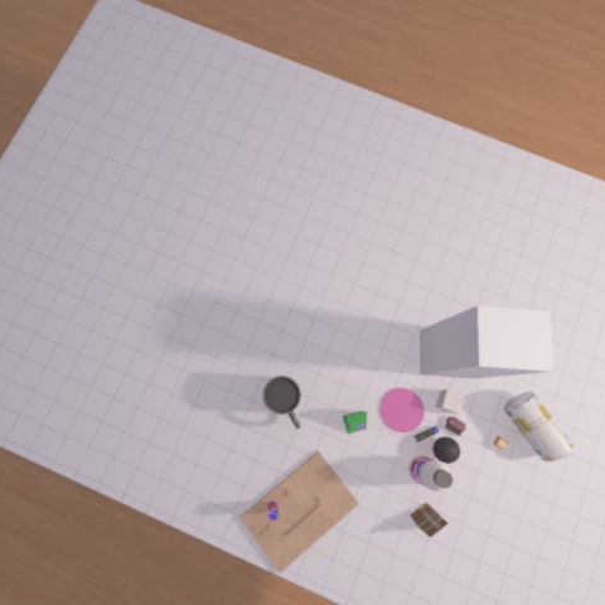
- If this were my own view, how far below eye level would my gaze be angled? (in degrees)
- 77 degrees
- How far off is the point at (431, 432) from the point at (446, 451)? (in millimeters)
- 49 mm
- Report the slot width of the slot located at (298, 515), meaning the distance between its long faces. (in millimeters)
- 25 mm
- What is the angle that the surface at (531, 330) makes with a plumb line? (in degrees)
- 90 degrees
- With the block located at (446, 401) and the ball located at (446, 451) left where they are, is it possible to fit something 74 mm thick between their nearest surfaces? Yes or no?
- no
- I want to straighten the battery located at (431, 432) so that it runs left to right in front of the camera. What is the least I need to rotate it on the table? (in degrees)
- 24 degrees
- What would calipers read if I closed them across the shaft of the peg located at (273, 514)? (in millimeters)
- 21 mm
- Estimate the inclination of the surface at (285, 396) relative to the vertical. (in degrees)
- 90 degrees
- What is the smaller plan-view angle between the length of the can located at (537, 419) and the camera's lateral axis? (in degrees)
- 55 degrees
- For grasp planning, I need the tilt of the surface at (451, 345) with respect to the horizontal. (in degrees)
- 90 degrees
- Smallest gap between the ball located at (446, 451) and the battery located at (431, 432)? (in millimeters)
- 10 mm
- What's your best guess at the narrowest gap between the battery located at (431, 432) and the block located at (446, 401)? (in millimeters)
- 36 mm
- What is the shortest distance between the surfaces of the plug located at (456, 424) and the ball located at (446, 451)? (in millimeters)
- 17 mm
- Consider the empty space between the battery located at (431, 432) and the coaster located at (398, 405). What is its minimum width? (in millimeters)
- 9 mm
